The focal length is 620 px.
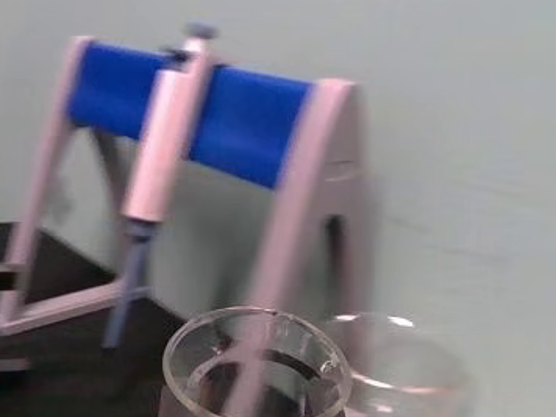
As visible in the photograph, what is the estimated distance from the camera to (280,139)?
38.2 centimetres

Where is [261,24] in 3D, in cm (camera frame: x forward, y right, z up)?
(51.1, -1.4, 15.3)

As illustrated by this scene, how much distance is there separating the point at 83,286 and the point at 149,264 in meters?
0.082

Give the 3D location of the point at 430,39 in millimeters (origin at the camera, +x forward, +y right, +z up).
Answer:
(415, 99, 111)

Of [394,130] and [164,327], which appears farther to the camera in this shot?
[164,327]

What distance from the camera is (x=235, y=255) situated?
575 millimetres

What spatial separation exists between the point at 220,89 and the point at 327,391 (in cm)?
29.4

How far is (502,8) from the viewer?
1.252 ft

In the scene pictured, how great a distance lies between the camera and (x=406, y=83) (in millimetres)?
431

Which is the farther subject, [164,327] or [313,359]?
[164,327]

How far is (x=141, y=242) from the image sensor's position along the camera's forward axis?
16.73 inches

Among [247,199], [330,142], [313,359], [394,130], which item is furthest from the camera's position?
[247,199]

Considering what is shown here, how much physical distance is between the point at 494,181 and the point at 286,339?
277 millimetres

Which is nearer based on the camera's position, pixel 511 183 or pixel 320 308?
pixel 511 183

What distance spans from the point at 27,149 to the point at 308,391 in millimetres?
772

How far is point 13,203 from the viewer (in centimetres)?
88.0

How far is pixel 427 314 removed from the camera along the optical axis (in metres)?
0.444

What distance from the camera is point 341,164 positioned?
372 mm

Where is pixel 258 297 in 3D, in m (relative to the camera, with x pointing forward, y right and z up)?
(0.370, -0.012, -0.053)

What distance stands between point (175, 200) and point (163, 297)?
0.363ft

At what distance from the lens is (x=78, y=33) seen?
700 mm

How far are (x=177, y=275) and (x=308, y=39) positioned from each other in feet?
0.935

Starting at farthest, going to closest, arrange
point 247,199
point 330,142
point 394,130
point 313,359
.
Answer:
point 247,199, point 394,130, point 330,142, point 313,359
